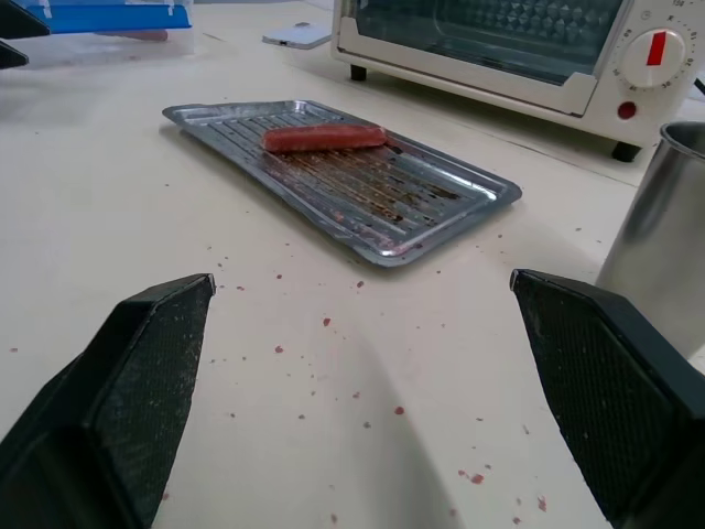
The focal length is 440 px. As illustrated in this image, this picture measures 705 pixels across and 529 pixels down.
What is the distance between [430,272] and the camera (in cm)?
21.4

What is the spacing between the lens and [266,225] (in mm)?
231

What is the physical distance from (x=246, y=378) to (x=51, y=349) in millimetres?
69

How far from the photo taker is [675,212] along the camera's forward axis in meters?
0.156

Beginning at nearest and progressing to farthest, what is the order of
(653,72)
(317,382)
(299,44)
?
(317,382), (653,72), (299,44)

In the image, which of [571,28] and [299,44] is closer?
[571,28]

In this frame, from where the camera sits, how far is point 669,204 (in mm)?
157

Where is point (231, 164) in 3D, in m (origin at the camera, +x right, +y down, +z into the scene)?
(-0.074, -0.064, 0.282)

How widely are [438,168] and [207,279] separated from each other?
0.236m

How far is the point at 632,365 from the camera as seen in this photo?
6.4 cm

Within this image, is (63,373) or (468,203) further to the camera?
(468,203)

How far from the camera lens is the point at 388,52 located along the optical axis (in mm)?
444

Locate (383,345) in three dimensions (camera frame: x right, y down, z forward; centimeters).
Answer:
(1.5, 3.2, 17.1)

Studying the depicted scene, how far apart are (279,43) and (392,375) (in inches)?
22.42

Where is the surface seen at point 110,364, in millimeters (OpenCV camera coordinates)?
(-34, 15, 63)

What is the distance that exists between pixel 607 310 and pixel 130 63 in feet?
1.727

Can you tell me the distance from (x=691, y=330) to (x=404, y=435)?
12.7 centimetres

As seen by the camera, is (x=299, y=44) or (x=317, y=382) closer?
(x=317, y=382)

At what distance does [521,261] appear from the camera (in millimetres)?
232

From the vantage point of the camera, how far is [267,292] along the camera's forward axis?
0.620 feet

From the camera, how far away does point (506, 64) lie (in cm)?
39.0

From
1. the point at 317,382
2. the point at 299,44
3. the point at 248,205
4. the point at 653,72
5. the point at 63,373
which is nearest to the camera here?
the point at 63,373

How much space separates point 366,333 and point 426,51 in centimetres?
35.0
